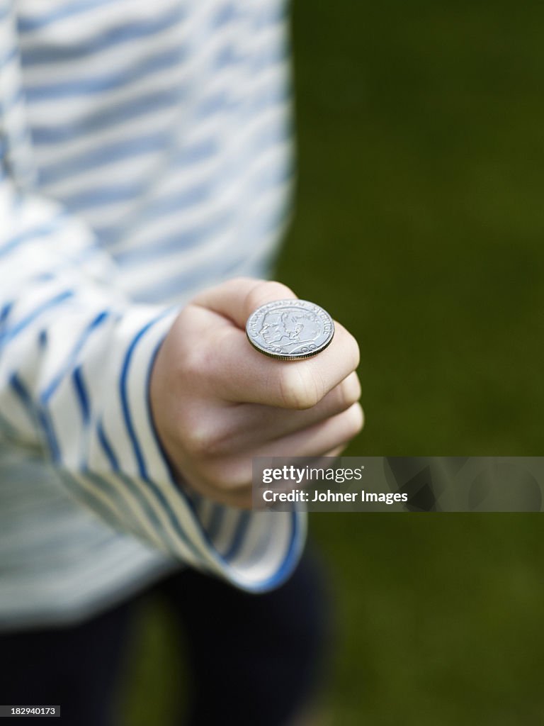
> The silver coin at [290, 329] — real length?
25 mm.
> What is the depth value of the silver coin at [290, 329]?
378 mm.
